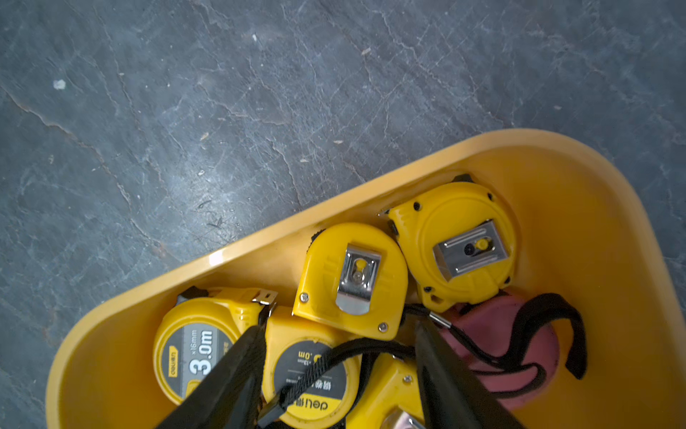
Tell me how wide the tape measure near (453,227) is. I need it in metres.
roughly 0.057 m

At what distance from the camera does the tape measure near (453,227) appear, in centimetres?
Somewhere near 12.3 cm.

